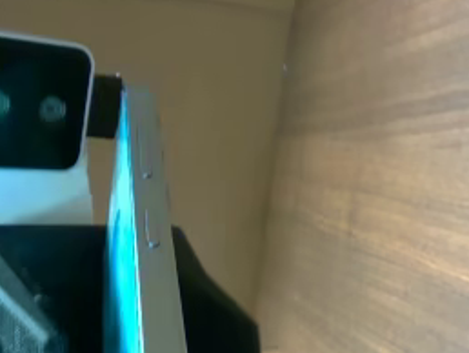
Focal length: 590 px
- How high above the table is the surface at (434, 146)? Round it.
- Its height is 0.00 m.
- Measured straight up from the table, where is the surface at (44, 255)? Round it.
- It's 0.29 m up.
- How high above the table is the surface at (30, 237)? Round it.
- It's 0.29 m up.
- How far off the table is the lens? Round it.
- It's 0.28 m up.
